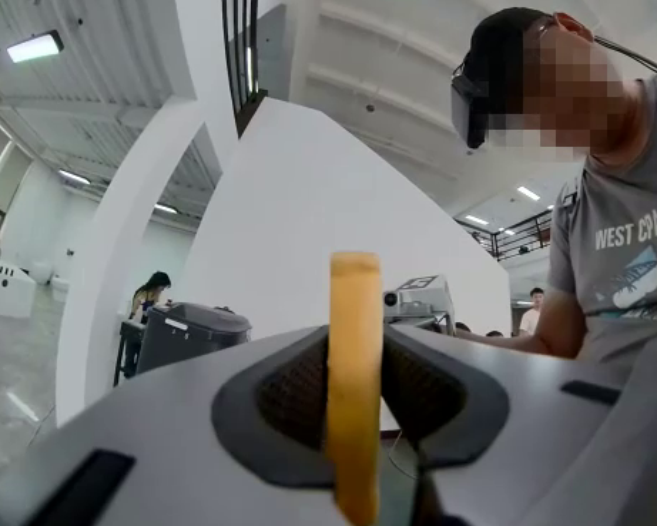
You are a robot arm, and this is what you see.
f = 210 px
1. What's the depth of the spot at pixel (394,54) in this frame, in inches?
About 129.6in.
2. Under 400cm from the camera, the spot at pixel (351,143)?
Yes.
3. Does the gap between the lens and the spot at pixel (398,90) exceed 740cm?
No.
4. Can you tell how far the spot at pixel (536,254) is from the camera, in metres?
About 3.363m.
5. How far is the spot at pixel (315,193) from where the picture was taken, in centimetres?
About 219.6cm.
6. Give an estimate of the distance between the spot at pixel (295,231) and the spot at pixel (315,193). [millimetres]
About 487mm.
